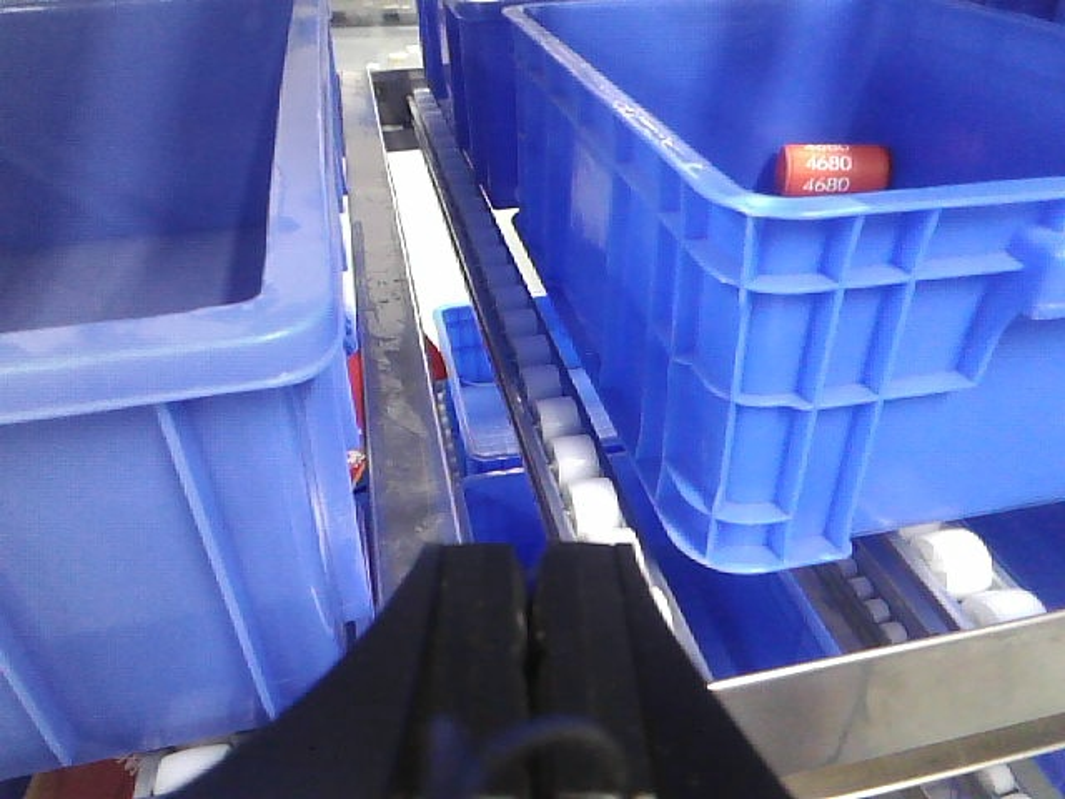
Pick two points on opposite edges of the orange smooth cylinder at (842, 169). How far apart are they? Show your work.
Real span ~ 8.9 cm
Opposite edges: (776, 169), (889, 169)
Span in the image = 889 - 776 = 113 px
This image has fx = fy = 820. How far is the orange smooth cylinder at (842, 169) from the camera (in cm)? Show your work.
Distance from the camera = focal length * real span / span in the image = 820 * 8.9 / 113 = 64.6 cm
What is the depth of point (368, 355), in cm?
46.6
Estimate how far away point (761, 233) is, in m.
0.26
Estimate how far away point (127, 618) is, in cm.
24.0
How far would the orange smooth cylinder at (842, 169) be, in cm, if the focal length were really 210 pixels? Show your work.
Distance from the camera = focal length * real span / span in the image = 210 * 8.9 / 113 = 16.5 cm
